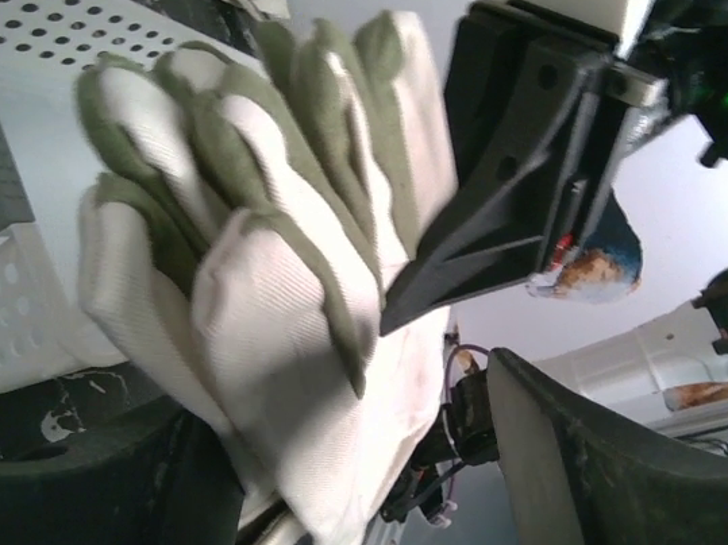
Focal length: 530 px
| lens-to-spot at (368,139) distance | 15.0 cm. |
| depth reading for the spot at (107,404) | 30.7 cm. |
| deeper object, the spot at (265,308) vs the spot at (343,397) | The spot at (343,397). |
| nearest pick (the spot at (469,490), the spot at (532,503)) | The spot at (532,503). |
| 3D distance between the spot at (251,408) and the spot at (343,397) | 3.0 cm. |
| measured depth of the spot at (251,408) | 10.7 cm. |
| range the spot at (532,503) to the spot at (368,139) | 10.2 cm. |
